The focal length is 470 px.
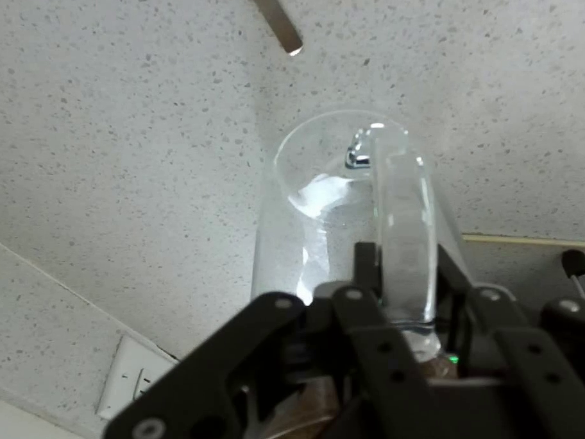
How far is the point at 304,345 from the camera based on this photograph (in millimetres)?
118

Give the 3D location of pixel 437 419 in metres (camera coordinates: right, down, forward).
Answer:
(0.023, 0.032, 0.075)

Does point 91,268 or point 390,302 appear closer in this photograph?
point 390,302

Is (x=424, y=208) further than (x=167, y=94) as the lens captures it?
No

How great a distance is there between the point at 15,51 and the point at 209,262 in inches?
8.30

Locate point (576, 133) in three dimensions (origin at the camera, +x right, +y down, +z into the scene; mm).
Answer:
(194, -59, 315)

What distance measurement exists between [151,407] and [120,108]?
277mm

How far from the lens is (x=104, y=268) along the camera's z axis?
1.414 feet

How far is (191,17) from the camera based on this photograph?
0.282 metres

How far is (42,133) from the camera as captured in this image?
0.342m

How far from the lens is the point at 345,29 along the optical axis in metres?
0.280

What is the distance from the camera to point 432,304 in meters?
0.145

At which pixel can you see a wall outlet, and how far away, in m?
(132,377), 0.454 m

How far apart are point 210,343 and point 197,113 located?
0.801ft

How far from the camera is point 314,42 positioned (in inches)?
11.30

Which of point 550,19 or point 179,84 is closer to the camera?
point 550,19

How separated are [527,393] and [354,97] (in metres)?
0.251

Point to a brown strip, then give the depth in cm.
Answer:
[279, 22], 27.9 cm

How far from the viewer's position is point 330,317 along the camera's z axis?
121 millimetres
